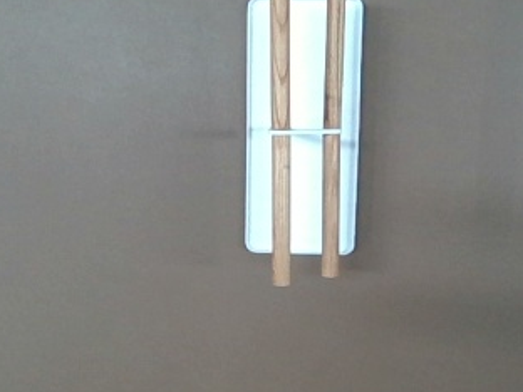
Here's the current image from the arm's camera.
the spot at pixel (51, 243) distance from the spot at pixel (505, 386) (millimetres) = 480
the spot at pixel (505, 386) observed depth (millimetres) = 639
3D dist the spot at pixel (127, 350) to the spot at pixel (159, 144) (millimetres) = 215
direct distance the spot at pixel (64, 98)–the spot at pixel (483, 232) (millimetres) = 426
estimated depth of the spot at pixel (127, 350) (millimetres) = 665
